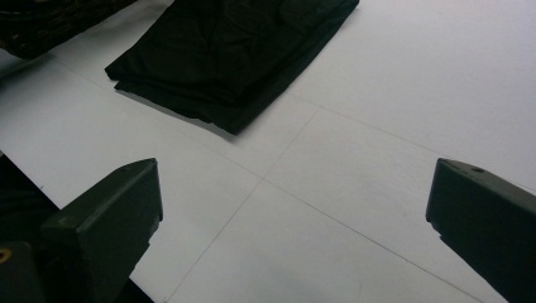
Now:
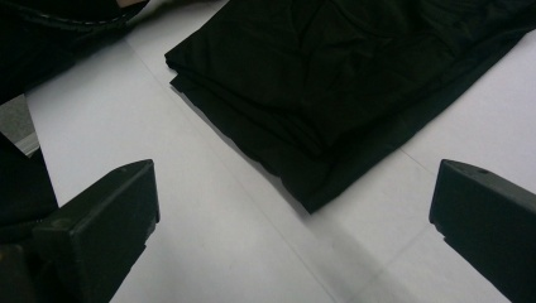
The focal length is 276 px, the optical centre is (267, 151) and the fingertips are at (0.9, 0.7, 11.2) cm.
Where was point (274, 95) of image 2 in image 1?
[196, 77]
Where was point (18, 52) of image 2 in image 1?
out of view
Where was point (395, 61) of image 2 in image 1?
[270, 43]
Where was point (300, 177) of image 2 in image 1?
[224, 117]
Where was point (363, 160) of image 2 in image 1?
[261, 100]
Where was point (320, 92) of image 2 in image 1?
[228, 70]
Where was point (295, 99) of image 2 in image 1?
[211, 76]
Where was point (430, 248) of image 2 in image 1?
[308, 135]
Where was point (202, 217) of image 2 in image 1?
[160, 158]
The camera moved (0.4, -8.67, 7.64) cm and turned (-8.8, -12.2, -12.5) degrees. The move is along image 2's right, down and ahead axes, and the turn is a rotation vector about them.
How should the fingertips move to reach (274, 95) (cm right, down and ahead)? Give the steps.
In image 1: (196, 77)
Lens distortion: small
Without the rotation = (196, 77) rotated by (8.8, 12.2, 12.5) degrees = (276, 24)
Disparity in y = 24 - 95 = -71 px
Pixels from centre = 24 - 151 = -127 px
Depth = (focal length * move down - pixels from centre * move ahead) / disparity = (276 * (-8.67) - (-127) * 7.64) / (-71) = (-2392.92 - (-970.28)) / (-71) = -1422.64 / (-71) = 20.0 cm
Right of the camera = (x - centre x) * depth / focal length = (274 - 267) * 20.0 / 276 = 0.5 cm
Down from the camera = (y - centre y) * depth / focal length = (95 - 151) * 20.0 / 276 = -4.1 cm
Offset = (right, down, depth) - fingertips = (0.5, -4.1, 20.0) - (0.9, 0.7, 11.2) = (-0.4, -4.8, 8.8) cm
Between the fingers? no
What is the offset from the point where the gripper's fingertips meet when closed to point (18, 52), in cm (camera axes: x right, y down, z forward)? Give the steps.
In image 1: out of view, so can't triangulate
Depth ~ 22.5 cm
Right of the camera ~ -20.5 cm
Down from the camera ~ -8.1 cm
Offset = (right, down, depth) - fingertips = (-20.5, -8.1, 22.5) - (0.9, 0.7, 11.2) = (-21.4, -8.8, 11.3) cm
Between the fingers? no
